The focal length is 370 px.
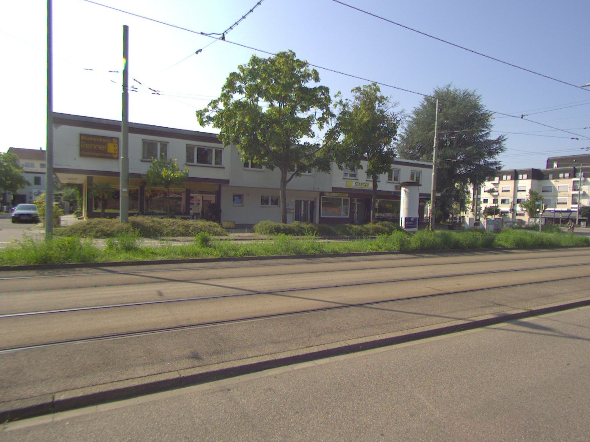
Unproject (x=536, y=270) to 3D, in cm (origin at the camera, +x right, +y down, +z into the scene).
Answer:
(710, 142, 1118)

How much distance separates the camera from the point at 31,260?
27.5ft

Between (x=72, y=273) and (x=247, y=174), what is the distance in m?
22.3

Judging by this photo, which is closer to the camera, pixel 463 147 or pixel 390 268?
pixel 390 268

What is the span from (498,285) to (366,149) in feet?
60.5

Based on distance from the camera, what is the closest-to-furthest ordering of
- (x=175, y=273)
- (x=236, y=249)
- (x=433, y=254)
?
(x=175, y=273) → (x=236, y=249) → (x=433, y=254)

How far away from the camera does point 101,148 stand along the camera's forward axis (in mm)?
24035

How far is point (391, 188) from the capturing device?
3867 centimetres

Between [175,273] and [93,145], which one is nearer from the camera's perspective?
[175,273]

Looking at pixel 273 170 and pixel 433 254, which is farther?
pixel 273 170

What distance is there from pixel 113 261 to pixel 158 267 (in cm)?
113

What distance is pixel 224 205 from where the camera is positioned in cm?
3096

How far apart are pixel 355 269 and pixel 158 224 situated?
513 inches

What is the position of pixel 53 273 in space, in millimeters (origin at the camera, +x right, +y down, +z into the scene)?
(-5405, 1132, 7993)

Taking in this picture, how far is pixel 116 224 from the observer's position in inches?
723

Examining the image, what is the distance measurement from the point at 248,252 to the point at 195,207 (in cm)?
2338

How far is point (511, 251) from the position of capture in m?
16.6

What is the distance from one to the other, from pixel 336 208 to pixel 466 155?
20645 millimetres

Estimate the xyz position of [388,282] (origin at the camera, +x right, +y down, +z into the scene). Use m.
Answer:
(2.12, 1.34, 8.46)

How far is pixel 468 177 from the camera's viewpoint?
5301 cm

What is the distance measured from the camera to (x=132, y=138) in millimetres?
25197

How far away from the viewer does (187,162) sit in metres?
27.5

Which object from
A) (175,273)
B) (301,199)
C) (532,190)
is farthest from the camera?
(532,190)
